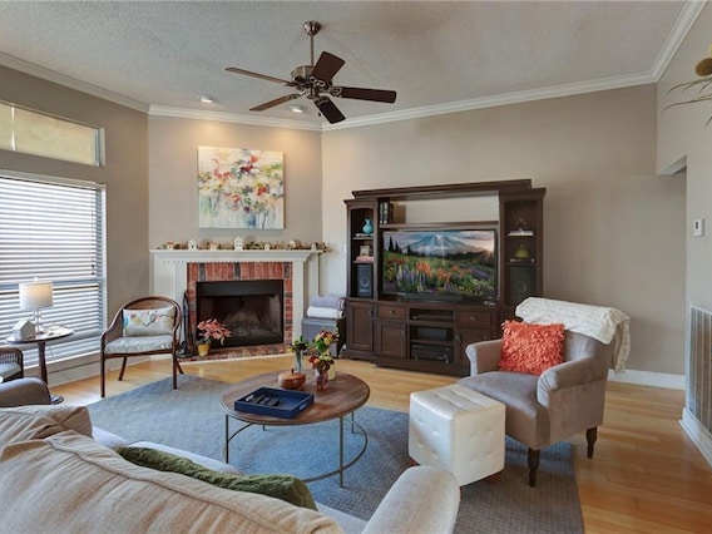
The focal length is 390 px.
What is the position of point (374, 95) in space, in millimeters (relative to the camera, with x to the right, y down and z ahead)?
(144, -1308, 2985)

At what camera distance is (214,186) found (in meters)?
5.10

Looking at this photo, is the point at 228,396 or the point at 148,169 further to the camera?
the point at 148,169

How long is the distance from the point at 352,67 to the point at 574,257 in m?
2.99

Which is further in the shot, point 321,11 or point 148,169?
point 148,169

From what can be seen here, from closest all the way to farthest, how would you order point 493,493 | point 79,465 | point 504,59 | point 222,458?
point 79,465
point 493,493
point 222,458
point 504,59

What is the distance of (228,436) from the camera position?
2.64 meters

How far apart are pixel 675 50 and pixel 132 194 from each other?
5652 millimetres

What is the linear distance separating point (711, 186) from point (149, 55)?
4.57 meters

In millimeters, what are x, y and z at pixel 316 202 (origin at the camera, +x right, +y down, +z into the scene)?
(-542, -900, 5477)

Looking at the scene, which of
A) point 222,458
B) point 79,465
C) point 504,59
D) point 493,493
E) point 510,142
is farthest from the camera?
point 510,142

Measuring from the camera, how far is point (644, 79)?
3713 mm

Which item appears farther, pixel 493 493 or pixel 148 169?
pixel 148 169

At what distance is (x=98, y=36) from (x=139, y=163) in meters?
1.74

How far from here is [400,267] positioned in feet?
15.3

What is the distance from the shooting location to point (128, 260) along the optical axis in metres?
4.76

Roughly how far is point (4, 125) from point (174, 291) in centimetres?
225

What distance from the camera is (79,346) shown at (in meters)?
4.38

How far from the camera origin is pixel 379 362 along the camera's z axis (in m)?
4.54

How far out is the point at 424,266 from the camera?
4.54 meters

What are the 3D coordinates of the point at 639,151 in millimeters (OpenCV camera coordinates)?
(2825, -1151, 3779)

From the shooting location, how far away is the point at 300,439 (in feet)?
9.23

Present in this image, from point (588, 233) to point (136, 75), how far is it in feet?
16.2
